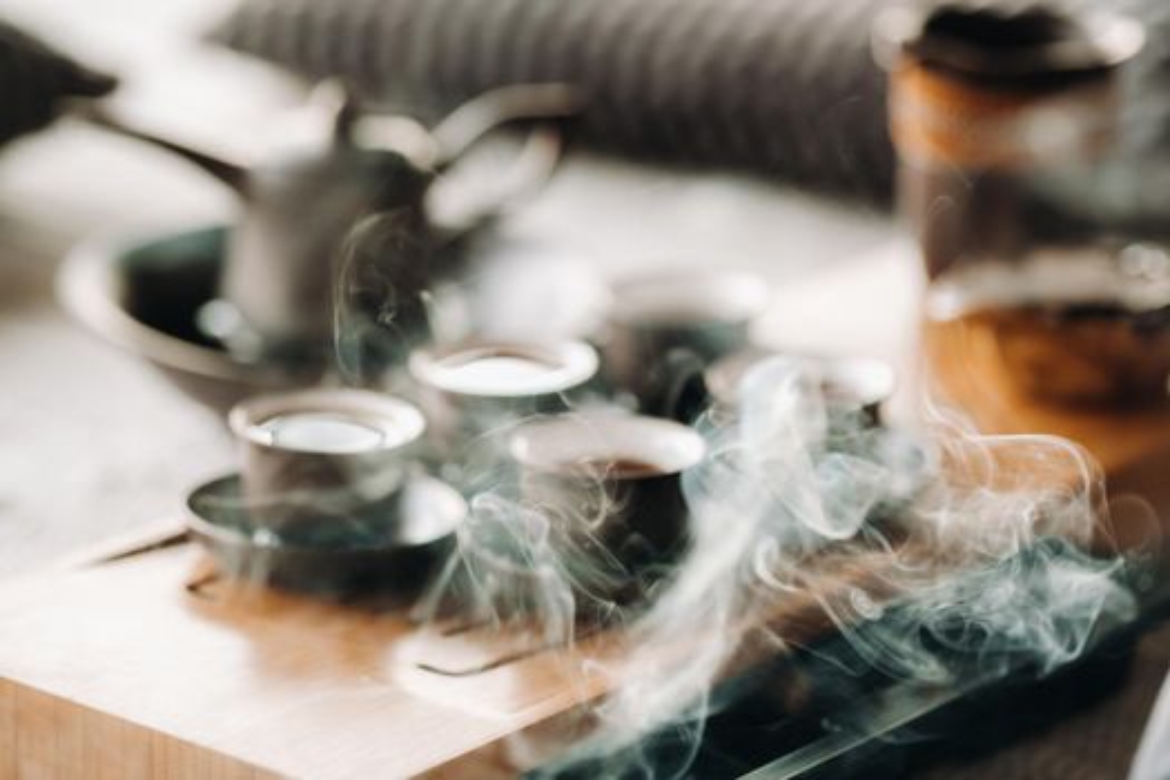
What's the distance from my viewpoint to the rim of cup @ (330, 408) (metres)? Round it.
About 1.10 m from the camera.
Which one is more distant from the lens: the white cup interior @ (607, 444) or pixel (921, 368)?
Probably pixel (921, 368).
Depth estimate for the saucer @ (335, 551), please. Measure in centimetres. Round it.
Somewhere near 103 cm.
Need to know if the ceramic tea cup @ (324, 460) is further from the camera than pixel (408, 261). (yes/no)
No.
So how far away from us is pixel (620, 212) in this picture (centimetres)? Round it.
157 cm.
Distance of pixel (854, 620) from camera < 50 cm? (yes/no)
No.
